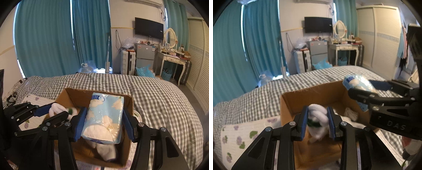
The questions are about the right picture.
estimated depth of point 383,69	157.0 centimeters
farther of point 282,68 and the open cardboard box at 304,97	Point 282,68
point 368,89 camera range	11.8 centimeters
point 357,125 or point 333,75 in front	Point 357,125
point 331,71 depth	51.1 centimeters
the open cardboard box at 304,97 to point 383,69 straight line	234.6 centimeters
